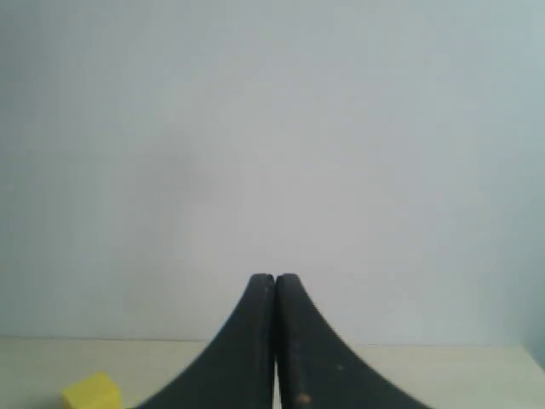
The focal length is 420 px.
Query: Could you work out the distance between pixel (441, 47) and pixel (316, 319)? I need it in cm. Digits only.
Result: 64.8
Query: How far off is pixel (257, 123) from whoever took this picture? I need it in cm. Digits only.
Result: 68.9
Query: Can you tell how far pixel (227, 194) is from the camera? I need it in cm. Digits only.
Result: 73.0
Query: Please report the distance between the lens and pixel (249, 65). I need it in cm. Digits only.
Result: 66.4
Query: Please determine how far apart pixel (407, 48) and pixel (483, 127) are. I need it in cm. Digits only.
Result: 17.4
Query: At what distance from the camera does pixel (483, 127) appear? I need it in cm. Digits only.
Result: 66.9
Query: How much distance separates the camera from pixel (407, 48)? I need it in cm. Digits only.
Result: 64.2
